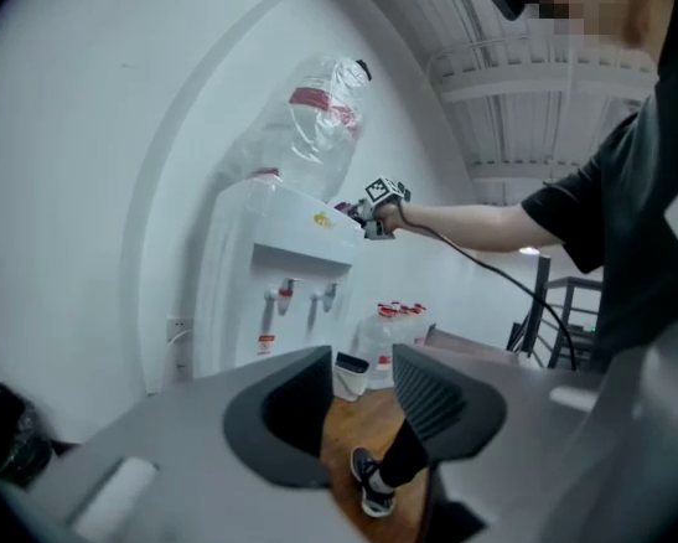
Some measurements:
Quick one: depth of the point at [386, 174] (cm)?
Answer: 109.0 cm
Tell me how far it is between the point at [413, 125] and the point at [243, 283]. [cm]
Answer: 172.3 cm
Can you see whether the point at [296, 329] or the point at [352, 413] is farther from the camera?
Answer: The point at [352, 413]
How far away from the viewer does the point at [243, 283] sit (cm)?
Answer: 26.1 cm
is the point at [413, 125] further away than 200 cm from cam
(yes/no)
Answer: No
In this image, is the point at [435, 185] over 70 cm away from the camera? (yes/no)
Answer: Yes
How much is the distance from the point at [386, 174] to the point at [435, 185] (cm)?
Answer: 90.6 cm
